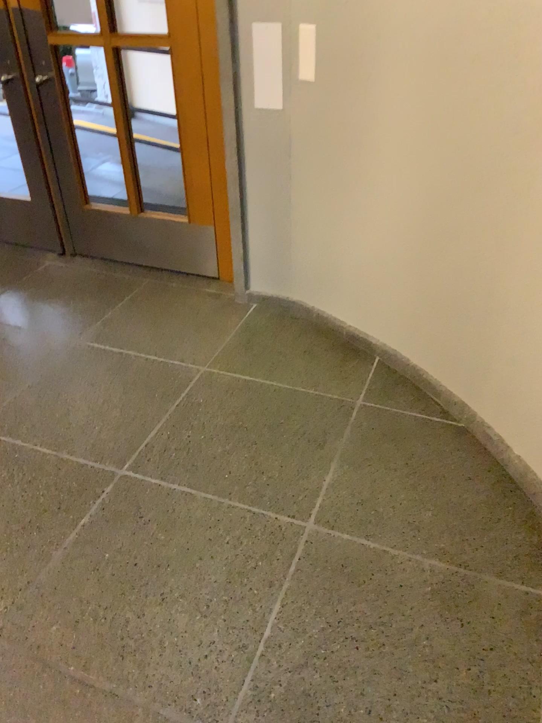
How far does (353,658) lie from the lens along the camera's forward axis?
63.8 inches

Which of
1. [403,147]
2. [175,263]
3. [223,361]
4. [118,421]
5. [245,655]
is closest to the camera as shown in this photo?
[245,655]

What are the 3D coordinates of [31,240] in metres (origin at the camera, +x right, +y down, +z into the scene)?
(-1.51, -0.72, 3.79)

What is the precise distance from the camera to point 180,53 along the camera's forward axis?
2.79 meters

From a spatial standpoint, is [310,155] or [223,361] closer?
[310,155]

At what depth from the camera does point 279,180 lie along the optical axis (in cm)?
279

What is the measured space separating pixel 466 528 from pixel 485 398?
1.65ft

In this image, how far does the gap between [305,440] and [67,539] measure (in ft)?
3.02

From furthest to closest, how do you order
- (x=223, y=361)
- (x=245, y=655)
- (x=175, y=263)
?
(x=175, y=263) > (x=223, y=361) > (x=245, y=655)

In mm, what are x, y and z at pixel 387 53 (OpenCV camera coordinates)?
(417, -1068, 2131)

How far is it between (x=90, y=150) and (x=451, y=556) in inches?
135

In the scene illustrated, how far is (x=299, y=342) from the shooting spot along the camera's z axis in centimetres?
292

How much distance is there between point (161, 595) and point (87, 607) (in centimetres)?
21

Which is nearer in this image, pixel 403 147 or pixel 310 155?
pixel 403 147

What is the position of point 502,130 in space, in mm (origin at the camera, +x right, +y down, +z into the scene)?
(705, -678, 1813)

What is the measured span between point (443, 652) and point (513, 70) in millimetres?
1647

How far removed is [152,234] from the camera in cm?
342

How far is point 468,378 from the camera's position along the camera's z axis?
2.28 meters

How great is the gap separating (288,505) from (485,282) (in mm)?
1025

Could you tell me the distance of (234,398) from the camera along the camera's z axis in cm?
256

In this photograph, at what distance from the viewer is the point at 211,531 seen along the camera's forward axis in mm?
1988

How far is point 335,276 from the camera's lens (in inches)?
110

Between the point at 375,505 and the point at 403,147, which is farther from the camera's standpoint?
the point at 403,147
